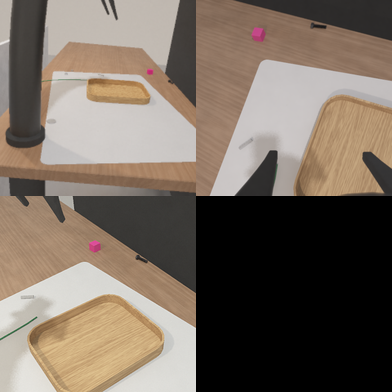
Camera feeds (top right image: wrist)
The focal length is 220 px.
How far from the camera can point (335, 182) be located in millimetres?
401

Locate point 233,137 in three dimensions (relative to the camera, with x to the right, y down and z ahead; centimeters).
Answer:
(-13.1, 8.5, 46.9)

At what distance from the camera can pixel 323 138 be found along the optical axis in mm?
434

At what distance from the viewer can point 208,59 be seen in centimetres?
55.8

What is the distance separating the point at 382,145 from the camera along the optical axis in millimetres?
412

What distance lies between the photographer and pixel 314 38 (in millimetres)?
529

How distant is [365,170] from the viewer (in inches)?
15.78

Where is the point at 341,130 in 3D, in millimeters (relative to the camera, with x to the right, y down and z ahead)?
(93, 65, 434)

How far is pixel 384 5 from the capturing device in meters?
0.704

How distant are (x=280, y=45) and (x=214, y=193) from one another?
1.176ft

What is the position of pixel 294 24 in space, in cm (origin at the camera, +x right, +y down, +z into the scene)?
(0.2, -18.5, 55.4)

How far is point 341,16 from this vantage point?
2.741 feet

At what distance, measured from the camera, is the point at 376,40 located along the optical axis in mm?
500

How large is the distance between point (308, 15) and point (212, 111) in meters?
0.608
